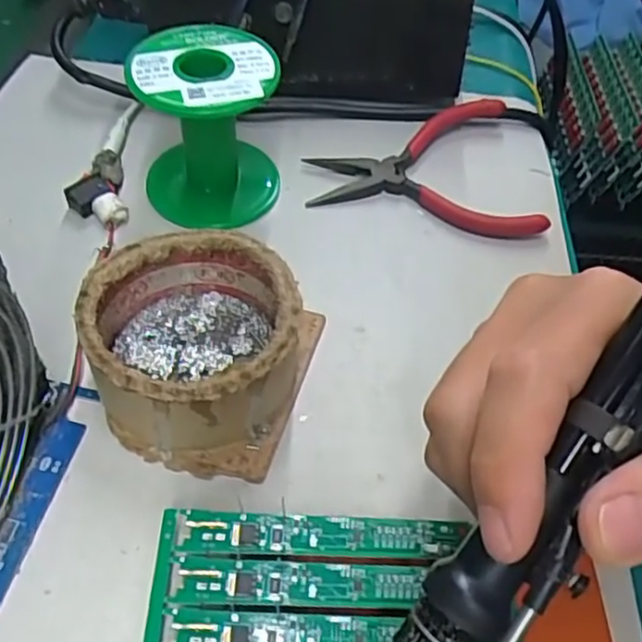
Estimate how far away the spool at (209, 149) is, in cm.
33.8
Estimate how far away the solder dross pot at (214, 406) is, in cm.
27.6
